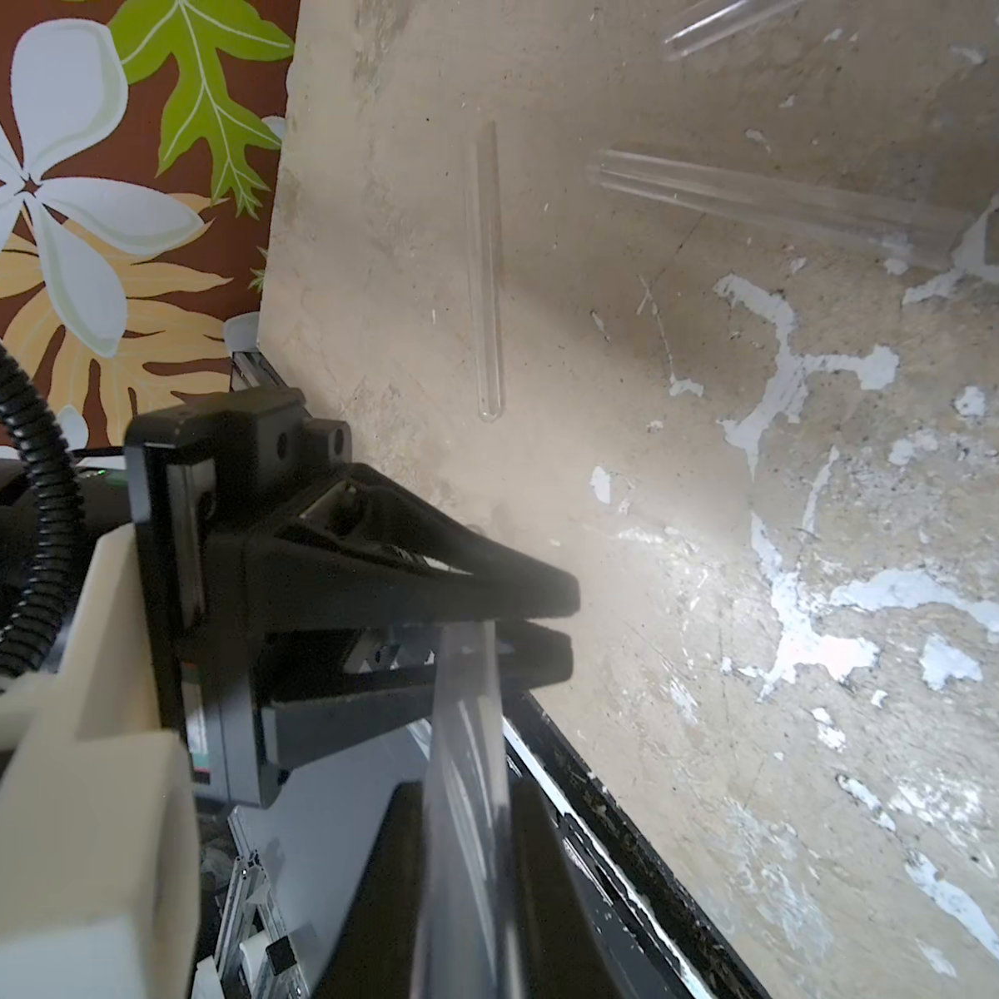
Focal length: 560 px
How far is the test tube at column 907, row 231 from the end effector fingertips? roughly 211 mm
